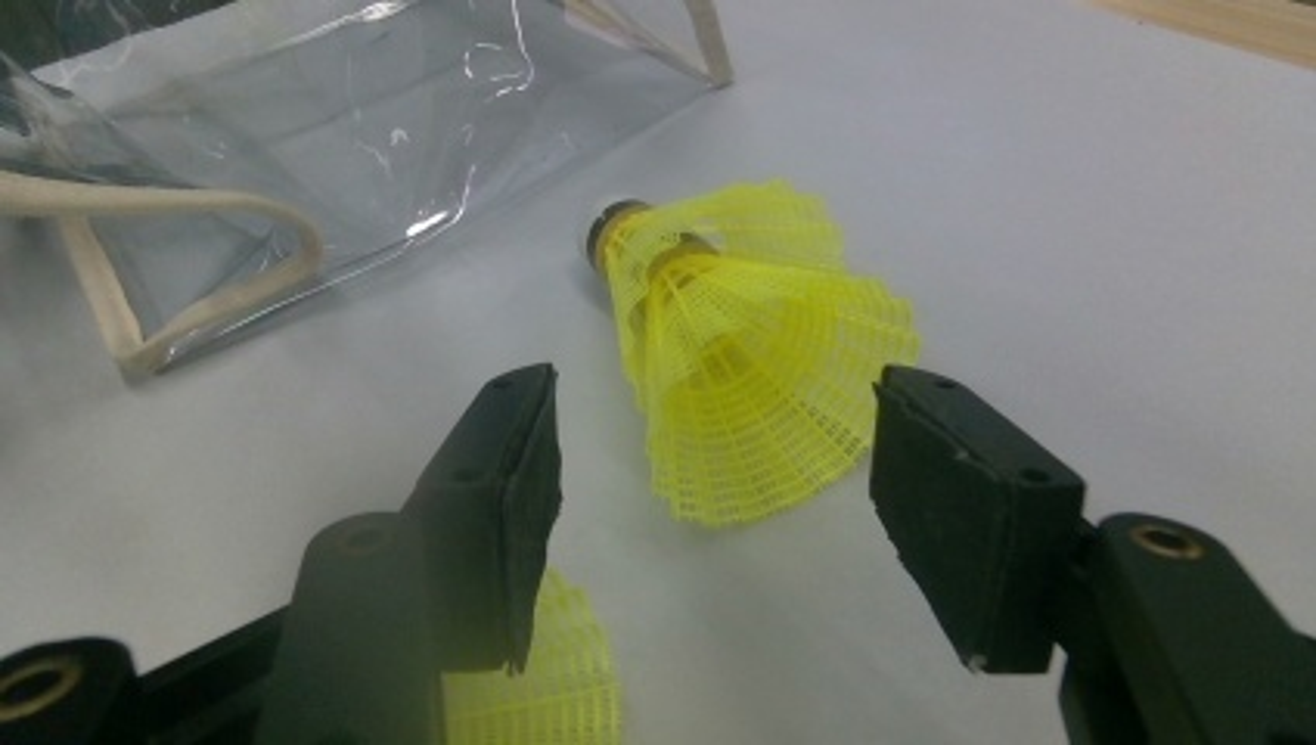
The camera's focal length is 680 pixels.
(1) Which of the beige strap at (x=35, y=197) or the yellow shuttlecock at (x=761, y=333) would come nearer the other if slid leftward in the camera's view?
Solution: the yellow shuttlecock
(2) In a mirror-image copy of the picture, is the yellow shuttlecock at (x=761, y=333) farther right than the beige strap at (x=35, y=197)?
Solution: no
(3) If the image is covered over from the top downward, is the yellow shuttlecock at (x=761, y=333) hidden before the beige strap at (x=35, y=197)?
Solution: no
